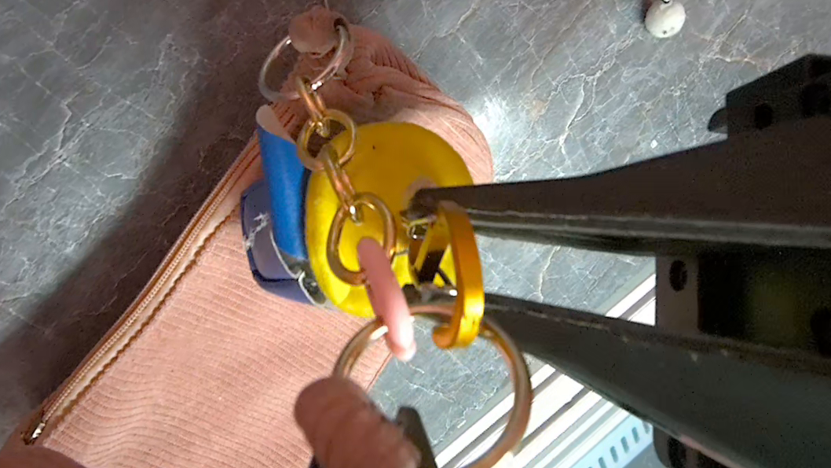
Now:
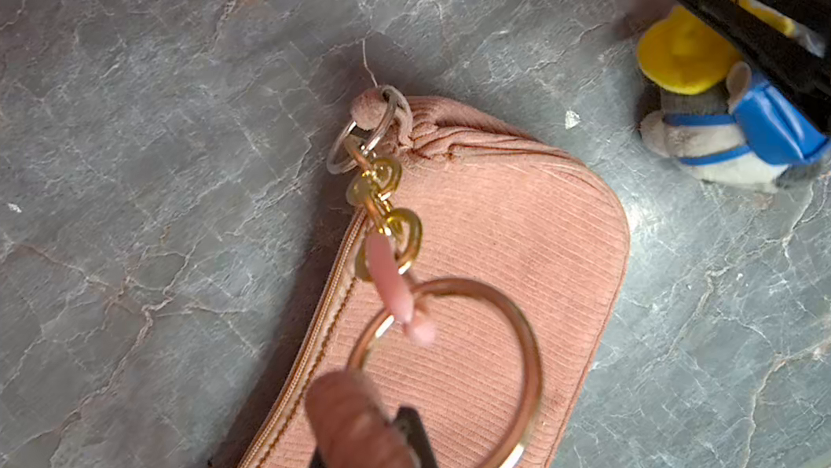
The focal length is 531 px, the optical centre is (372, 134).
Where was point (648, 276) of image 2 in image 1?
hidden
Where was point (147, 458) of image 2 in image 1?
out of view
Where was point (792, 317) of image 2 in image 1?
hidden
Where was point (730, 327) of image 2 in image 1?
hidden
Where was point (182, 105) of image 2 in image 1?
out of view
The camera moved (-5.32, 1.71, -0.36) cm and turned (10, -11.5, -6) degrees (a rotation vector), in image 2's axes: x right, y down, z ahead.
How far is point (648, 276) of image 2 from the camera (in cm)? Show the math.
In image 1: hidden, so can't triangulate
Depth: about 28.1 cm
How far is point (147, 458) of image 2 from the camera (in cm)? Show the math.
In image 1: out of view, so can't triangulate
Depth: about 25.4 cm
